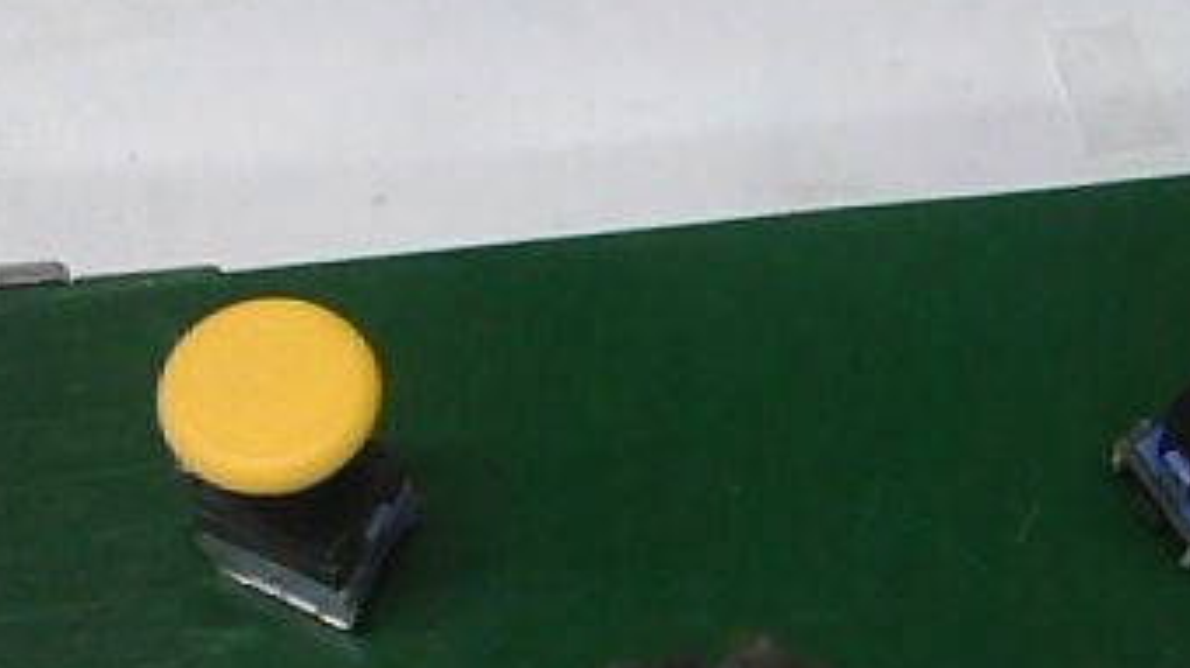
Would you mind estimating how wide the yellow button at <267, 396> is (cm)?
3.7
